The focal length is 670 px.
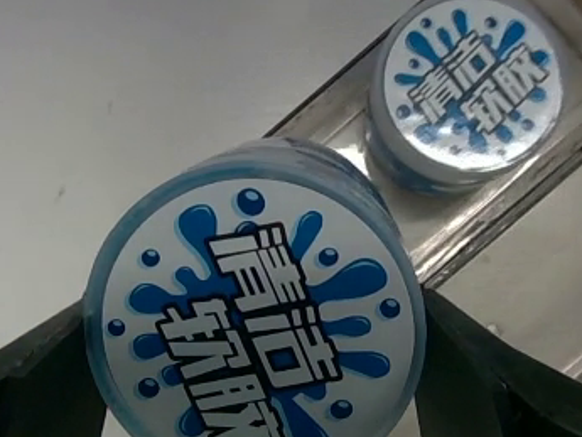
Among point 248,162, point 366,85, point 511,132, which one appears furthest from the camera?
point 366,85

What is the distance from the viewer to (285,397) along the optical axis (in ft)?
0.392

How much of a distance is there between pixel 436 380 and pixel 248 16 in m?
0.224

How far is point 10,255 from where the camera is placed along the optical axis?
0.302m

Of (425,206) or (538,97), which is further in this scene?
(425,206)

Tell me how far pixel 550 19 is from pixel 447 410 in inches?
9.15

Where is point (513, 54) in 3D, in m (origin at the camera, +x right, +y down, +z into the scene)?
(0.074, -0.054, 0.222)

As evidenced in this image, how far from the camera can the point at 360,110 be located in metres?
0.294

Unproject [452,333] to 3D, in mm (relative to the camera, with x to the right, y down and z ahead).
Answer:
(27, 19, 113)

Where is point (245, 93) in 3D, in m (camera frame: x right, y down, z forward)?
(-0.021, -0.056, 0.300)

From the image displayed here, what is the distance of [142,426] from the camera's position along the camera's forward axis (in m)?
0.121

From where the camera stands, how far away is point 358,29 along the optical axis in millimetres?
299

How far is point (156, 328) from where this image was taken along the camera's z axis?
11.8 cm

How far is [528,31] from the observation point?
222 millimetres

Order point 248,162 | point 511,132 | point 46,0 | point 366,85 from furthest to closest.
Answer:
1. point 46,0
2. point 366,85
3. point 511,132
4. point 248,162

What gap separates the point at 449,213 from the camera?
0.956 feet

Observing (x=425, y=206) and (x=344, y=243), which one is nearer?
(x=344, y=243)

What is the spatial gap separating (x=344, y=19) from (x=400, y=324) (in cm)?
21.2

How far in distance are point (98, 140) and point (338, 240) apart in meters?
0.215

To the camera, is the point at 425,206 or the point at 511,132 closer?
the point at 511,132

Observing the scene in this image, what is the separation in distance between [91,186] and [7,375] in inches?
8.47

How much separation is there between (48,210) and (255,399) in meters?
0.213

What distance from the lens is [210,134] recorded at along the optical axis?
0.300 meters
